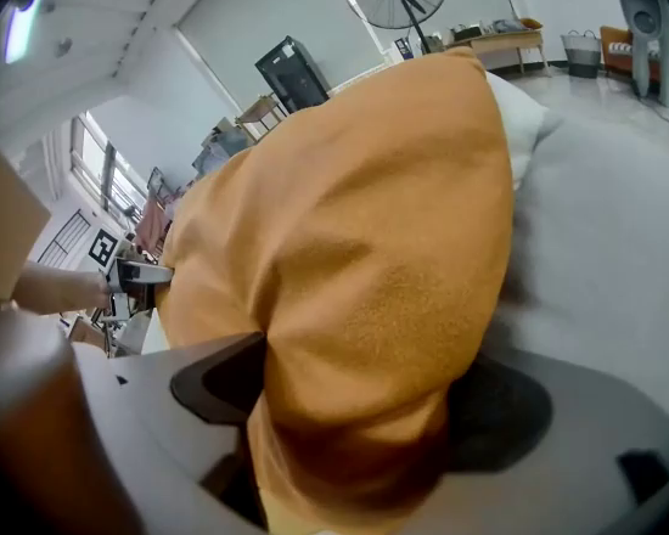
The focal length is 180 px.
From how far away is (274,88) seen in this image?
44.58 inches

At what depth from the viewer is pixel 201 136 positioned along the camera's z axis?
185.1 centimetres

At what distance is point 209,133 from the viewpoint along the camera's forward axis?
181.7 cm

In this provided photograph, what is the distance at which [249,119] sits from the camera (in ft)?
3.92

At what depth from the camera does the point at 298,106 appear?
1.25m

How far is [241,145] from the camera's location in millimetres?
1713

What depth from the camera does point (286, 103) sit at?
1240 millimetres

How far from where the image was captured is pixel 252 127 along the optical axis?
1.88m

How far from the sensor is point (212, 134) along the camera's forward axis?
1.75 m
